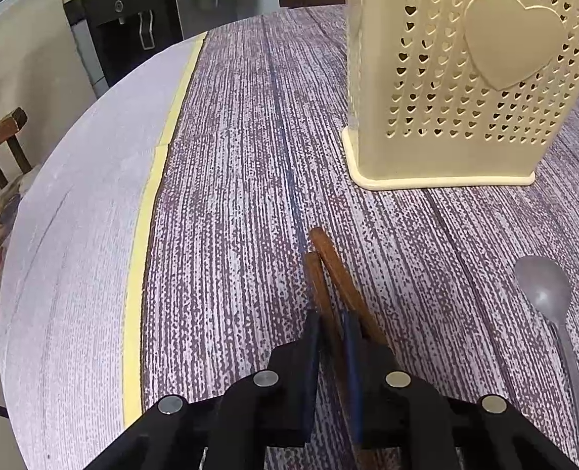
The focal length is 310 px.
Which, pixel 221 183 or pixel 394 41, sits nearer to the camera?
pixel 394 41

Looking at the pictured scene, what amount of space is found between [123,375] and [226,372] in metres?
0.05

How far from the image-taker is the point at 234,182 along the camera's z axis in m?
0.18

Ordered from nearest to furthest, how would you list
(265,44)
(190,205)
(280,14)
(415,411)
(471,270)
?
(415,411) < (471,270) < (190,205) < (265,44) < (280,14)

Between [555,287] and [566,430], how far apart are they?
79mm

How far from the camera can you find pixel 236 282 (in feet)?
0.48

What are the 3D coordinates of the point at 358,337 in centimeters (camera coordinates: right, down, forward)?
(2.2, 3.3, 9.4)

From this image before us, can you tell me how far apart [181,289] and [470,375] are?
0.14 metres

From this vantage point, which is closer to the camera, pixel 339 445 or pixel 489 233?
pixel 339 445

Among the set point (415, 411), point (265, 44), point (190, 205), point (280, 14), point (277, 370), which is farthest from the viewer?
point (280, 14)

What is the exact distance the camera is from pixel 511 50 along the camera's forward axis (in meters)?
0.09

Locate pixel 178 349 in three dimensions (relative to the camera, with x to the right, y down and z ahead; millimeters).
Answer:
(-52, 51, 128)

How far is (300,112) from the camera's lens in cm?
22.3

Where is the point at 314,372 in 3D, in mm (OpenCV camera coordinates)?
(7, 40, 84)

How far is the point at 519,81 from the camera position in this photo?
0.10 m

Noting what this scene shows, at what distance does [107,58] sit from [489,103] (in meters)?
0.93

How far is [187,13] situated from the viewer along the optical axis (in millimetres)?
556

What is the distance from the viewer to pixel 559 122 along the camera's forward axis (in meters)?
0.12

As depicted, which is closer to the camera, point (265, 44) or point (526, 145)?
point (526, 145)

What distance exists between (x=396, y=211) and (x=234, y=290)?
9.4 centimetres

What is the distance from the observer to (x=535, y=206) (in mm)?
151

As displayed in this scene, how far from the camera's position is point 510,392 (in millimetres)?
96
